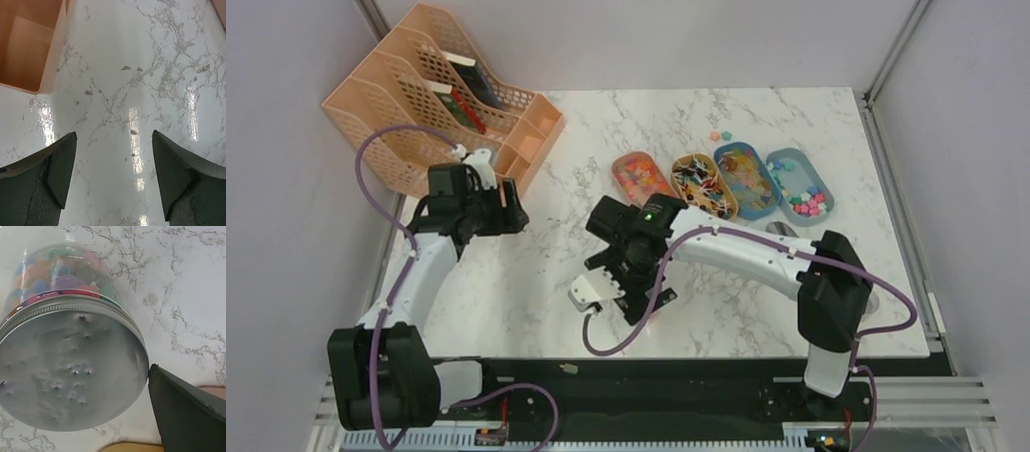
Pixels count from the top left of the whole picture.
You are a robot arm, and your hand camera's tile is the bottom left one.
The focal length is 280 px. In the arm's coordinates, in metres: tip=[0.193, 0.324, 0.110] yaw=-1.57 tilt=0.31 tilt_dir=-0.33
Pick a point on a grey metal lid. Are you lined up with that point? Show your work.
Grey metal lid: pixel (75, 336)
Spot straight below the gripper: (70, 375)
Gap right in the image ~ 0.002 m
Gap up in the image ~ 0.028 m
Image right, in the arm's axes = (cos(yaw), sin(yaw)) = (cos(-1.57), sin(-1.57)) = (0.001, -1.000)
Image up, in the arm's axes = (-sin(yaw), cos(yaw)) = (1.000, 0.001)
Move = gap right * image right + gap up * image up = 0.002 * (0.001, -1.000) + 0.028 * (1.000, 0.001) = (0.028, -0.002) m
New position = tip + move = (0.193, 0.324) + (0.028, -0.002) = (0.221, 0.322) m
Distance to move = sqrt(0.028**2 + (-0.002)**2) = 0.028 m
Lined up (within 0.02 m)? 0.028 >= 0.02, so no
